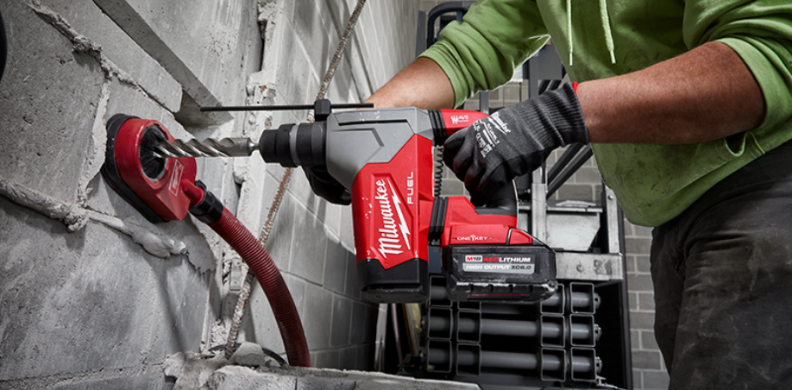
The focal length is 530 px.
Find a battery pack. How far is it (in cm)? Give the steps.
Location: (499, 272)
Edges: (443, 271), (555, 273)
Apparent size = √((555 − 443)² + (273 − 271)²) = 112 px
Real size ≈ 14.9 cm
Distance from the camera = focal length × real size / apparent size = 530 × 14.9 / 112 = 70.5 cm
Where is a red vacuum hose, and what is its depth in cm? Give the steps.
Location: (263, 277)
Edges: (185, 180), (310, 365)
Apparent size = √((310 − 185)² + (365 − 180)²) = 223 px
Real size ≈ 35.1 cm
Distance from the camera = focal length × real size / apparent size = 530 × 35.1 / 223 = 83.4 cm
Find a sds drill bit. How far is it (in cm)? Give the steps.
Location: (206, 147)
Edges: (154, 149), (258, 146)
Apparent size = √((258 − 154)² + (149 − 146)²) = 104 px
Real size ≈ 13.3 cm
Distance from the camera = focal length × real size / apparent size = 530 × 13.3 / 104 = 67.8 cm
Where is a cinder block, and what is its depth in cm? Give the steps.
Location: (308, 247)
Edges: (301, 204), (311, 281)
Apparent size = √((311 − 301)² + (281 − 204)²) = 78 px
Real size ≈ 18.2 cm
Distance from the camera = focal length × real size / apparent size = 530 × 18.2 / 78 = 123.7 cm
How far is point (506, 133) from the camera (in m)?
0.72
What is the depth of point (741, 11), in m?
0.65
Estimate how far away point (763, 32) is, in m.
0.64
